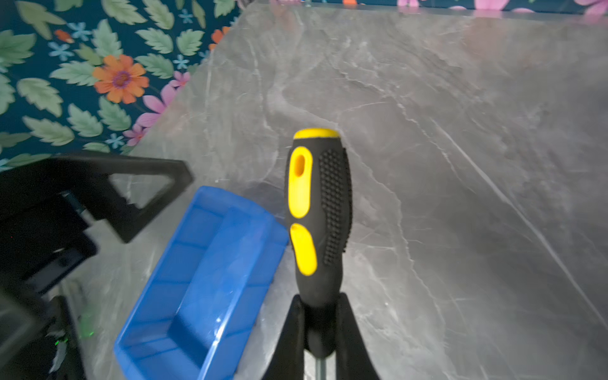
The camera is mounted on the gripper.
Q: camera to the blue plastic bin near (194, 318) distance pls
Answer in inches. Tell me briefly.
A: In this image, the depth of the blue plastic bin near (194, 318) is roughly 11.0 in.
